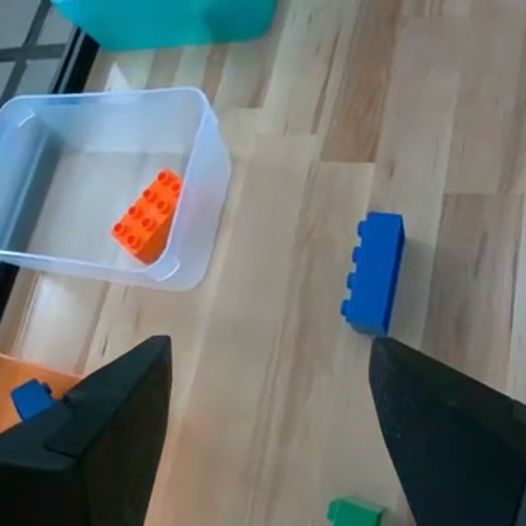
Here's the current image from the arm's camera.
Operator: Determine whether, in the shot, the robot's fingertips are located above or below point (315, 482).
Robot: above
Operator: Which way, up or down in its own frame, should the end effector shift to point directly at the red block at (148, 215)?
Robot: down
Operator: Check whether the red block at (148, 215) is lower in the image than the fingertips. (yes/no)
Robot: no
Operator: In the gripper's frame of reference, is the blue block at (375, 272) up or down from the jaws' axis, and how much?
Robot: 1.4 in down
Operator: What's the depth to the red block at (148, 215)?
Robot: 13.7 in
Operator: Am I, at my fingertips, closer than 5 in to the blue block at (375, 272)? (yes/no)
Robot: no
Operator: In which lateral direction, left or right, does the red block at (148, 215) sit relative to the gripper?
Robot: left
